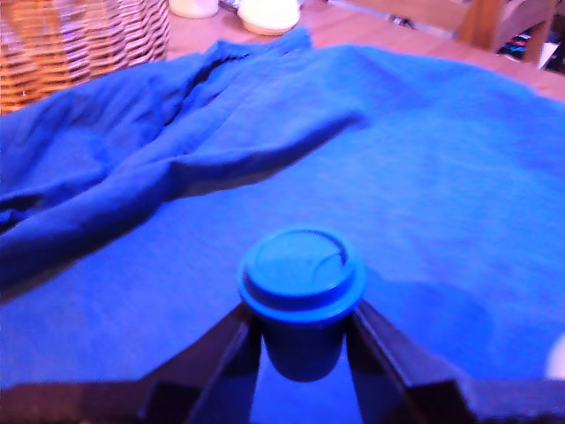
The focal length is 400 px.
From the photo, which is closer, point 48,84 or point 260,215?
point 260,215

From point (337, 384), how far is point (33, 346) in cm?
14.8

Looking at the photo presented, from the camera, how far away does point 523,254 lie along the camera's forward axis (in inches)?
10.49

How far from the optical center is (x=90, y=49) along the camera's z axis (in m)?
0.31

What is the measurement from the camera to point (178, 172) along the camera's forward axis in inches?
10.27

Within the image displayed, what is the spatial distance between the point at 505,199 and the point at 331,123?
0.15 meters

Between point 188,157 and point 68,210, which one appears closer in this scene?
point 68,210

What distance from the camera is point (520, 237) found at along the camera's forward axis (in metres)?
0.28

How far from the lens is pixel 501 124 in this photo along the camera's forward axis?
37.5 cm

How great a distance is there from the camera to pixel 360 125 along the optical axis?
370 millimetres

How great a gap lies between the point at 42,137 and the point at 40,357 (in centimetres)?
15.3

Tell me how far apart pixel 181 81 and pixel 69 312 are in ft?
0.71

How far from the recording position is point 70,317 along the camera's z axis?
20.7cm

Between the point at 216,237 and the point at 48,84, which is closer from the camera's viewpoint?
the point at 216,237

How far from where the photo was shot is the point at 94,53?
0.31 m

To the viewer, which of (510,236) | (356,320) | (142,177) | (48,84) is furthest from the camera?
(48,84)

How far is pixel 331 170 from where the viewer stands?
12.72 inches

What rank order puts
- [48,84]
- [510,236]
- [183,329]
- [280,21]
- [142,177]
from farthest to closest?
[280,21] → [48,84] → [510,236] → [142,177] → [183,329]

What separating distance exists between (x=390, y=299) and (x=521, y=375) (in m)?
0.07

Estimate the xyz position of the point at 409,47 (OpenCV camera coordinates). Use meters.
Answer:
(0.173, -0.235, 0.558)

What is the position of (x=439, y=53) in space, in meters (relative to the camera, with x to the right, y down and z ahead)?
(0.211, -0.223, 0.550)

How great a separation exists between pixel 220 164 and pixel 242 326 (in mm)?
187

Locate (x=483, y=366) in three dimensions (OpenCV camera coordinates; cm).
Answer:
(10.2, 7.8, 20.7)
